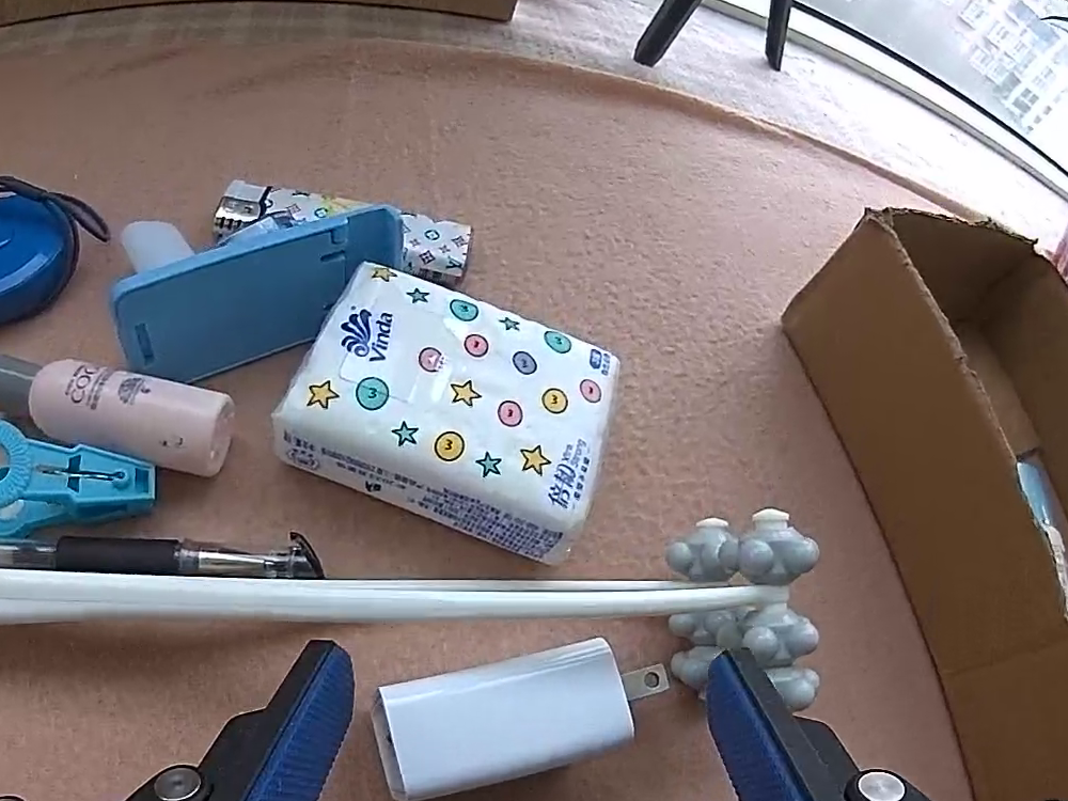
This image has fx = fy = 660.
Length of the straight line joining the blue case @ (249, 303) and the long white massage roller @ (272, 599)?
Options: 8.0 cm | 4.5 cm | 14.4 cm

8.0 cm

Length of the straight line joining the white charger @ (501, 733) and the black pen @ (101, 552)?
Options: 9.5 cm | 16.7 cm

9.5 cm

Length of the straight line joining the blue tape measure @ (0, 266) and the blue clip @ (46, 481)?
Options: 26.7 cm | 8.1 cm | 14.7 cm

8.1 cm

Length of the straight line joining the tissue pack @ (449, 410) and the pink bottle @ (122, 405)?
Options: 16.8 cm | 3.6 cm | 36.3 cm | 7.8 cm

7.8 cm

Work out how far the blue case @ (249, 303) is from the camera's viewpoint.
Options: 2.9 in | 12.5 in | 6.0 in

6.0 in

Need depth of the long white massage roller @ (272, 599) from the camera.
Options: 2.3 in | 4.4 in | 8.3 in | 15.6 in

4.4 in

